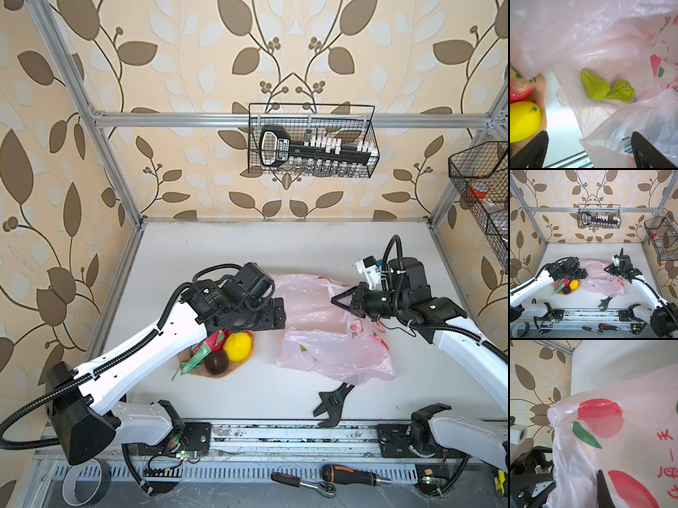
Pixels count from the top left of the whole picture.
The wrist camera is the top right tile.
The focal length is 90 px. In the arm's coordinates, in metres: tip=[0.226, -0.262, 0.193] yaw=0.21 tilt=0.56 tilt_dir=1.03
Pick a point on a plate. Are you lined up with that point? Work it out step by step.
Plate: at (543, 90)
Spot straight below the gripper: (564, 98)
Gap right in the image: about -0.047 m
Gap up in the image: about 0.032 m
Image right, in the arm's axes = (cos(yaw), sin(yaw)) = (cos(0.21), sin(0.21)) = (0.978, 0.208)
Image up, in the arm's axes = (-sin(yaw), cos(yaw)) = (-0.208, 0.978)
Move = gap right * image right + gap up * image up = -0.047 * (0.978, 0.208) + 0.032 * (-0.208, 0.978) = (-0.053, 0.022) m
Goal = tip + move = (0.226, -0.262) + (-0.053, 0.022) = (0.173, -0.240) m
Distance to move = sqrt((-0.053)^2 + 0.022^2) = 0.057 m
Lined up (within 0.02 m)? 0.057 >= 0.02, so no
